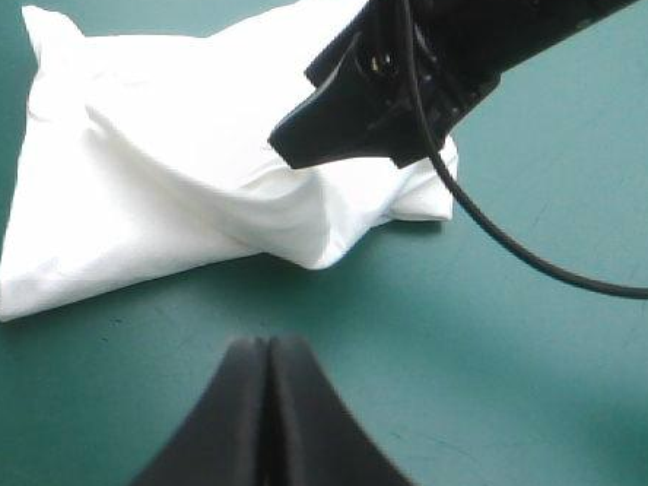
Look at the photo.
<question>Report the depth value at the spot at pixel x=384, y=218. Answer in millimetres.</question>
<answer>475 millimetres</answer>
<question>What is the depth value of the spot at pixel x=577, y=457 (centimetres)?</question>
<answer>43.4 centimetres</answer>
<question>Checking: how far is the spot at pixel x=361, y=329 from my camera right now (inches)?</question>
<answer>17.7 inches</answer>
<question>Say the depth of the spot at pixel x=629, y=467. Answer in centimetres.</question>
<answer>43.5 centimetres</answer>
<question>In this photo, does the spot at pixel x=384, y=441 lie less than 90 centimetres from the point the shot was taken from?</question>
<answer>yes</answer>
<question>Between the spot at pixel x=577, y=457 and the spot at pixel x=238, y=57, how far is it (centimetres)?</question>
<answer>32.1 centimetres</answer>
